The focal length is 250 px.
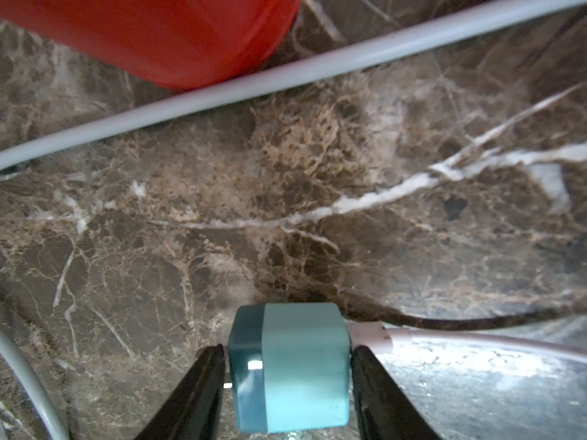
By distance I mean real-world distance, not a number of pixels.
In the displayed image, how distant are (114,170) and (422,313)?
15.6 cm

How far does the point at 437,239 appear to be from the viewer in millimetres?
99

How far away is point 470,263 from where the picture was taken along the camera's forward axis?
9.9cm

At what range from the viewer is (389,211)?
0.10 metres

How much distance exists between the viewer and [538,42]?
8.1 centimetres

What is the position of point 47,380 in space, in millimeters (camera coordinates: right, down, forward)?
(-170, 104, 164)

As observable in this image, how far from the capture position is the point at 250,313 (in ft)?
0.34

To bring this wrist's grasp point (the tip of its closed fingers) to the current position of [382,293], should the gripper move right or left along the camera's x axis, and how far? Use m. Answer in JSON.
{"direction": "right", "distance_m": 0.041}

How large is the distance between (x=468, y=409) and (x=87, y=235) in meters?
0.20

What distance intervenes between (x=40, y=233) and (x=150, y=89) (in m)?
0.11

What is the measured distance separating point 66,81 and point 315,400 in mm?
172

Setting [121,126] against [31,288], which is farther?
[31,288]

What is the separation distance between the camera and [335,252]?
10.8 centimetres

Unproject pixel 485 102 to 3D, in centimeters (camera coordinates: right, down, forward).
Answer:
(6.6, -3.8, 8.7)

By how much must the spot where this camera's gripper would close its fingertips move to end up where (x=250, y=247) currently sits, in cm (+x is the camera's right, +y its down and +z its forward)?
(-1.8, -3.8, 2.0)

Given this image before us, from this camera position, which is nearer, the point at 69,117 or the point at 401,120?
the point at 401,120

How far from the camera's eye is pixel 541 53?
0.08 meters

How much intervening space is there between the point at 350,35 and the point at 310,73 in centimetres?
1.9

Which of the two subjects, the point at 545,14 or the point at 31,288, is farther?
the point at 31,288

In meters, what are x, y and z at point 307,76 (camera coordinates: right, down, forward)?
(0.005, -0.049, 0.091)

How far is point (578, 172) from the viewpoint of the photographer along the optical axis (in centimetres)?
8.7

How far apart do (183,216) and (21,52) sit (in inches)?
4.27

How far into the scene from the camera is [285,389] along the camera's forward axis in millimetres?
92

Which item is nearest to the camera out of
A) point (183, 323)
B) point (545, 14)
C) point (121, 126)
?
point (545, 14)

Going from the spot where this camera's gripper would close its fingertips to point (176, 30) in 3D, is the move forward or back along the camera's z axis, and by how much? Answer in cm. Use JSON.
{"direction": "back", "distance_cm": 3.0}

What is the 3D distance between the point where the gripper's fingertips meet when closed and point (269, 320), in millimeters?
15

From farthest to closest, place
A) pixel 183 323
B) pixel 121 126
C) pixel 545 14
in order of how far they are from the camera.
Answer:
1. pixel 183 323
2. pixel 121 126
3. pixel 545 14
